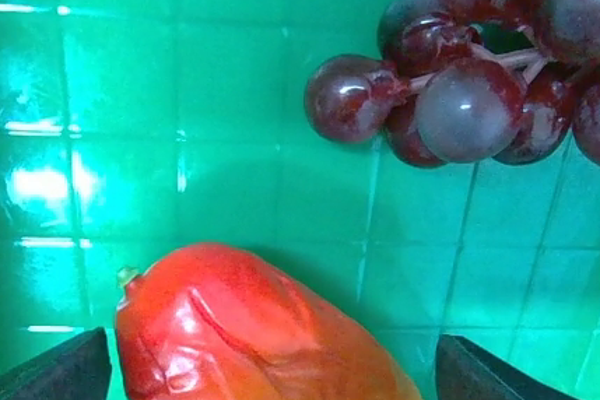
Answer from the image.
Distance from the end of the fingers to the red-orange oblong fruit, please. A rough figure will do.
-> 2 centimeters.
